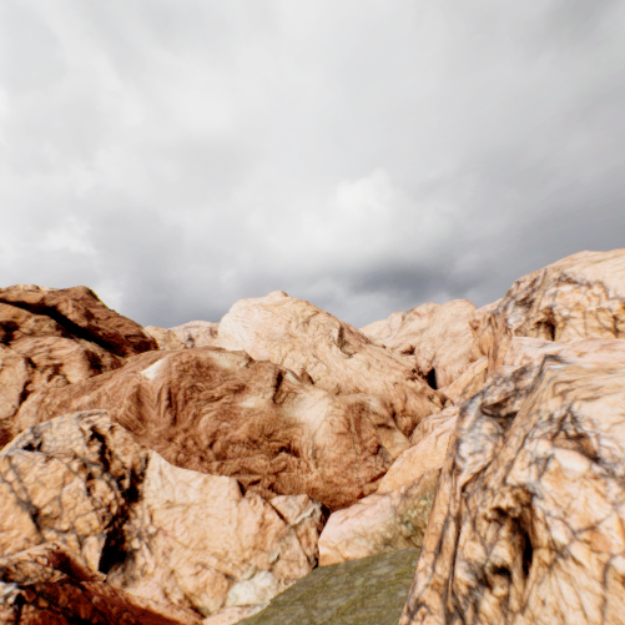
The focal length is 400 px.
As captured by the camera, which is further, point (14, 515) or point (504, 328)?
point (504, 328)

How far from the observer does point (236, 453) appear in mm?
23659

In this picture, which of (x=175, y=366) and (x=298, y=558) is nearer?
(x=298, y=558)

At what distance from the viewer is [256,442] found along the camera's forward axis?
2403 cm

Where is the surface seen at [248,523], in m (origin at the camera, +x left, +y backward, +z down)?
(3.32, -20.72, 11.27)

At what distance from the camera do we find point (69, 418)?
23675 millimetres

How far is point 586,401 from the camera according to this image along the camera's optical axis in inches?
325

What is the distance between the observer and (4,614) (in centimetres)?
1058

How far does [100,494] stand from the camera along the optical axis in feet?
67.9

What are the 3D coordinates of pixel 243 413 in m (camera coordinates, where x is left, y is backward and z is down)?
(4.19, -24.89, 6.41)

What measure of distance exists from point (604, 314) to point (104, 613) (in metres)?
31.1

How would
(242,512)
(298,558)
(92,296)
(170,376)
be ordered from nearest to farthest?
(298,558)
(242,512)
(170,376)
(92,296)

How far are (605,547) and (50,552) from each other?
836 inches

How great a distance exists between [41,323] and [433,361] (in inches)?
2122

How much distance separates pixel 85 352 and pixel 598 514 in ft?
131

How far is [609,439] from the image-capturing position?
7291 mm

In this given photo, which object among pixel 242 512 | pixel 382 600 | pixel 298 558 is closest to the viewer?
pixel 382 600

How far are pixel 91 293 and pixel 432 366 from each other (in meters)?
51.6

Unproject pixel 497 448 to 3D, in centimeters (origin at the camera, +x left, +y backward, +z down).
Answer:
(-577, -1172, 427)

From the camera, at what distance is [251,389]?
85.2 feet

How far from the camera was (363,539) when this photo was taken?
19.6m

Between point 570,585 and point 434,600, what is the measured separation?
498 centimetres

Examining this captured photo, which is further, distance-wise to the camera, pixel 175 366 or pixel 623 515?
pixel 175 366
